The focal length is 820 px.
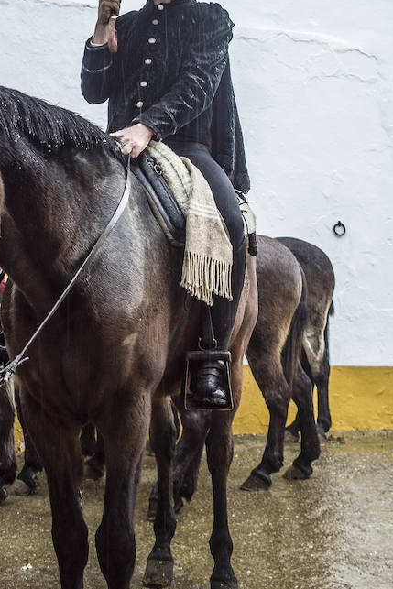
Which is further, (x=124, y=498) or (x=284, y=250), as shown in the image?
(x=284, y=250)

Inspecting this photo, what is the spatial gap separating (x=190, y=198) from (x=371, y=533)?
2703 mm

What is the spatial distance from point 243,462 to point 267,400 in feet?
2.56

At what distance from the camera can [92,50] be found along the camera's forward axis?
10.7ft

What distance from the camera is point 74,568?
2863mm

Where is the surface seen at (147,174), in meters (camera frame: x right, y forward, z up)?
(-0.19, 3.04, 0.45)

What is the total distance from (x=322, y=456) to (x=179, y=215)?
3.92m

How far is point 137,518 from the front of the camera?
5051 millimetres

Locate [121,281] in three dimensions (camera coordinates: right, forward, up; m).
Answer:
(-0.25, 2.67, 0.05)

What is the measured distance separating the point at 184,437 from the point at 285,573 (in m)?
1.01

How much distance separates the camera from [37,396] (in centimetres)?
277

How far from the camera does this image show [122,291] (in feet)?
8.75

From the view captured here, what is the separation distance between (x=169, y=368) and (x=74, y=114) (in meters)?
1.20

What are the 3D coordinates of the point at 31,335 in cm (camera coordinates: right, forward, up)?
(-54, 268, -13)

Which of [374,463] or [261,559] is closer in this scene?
[261,559]

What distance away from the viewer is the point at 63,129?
2.57 m

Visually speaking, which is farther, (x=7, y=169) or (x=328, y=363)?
(x=328, y=363)

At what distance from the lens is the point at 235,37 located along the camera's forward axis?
261 inches

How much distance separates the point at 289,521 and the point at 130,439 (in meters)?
2.63

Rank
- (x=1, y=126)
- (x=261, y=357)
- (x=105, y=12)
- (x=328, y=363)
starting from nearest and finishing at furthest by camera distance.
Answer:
(x=1, y=126) → (x=105, y=12) → (x=261, y=357) → (x=328, y=363)

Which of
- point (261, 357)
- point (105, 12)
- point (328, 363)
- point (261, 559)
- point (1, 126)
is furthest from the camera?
point (328, 363)

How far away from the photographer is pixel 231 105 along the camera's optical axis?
3.83 m

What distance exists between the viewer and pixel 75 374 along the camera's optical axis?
8.68 feet
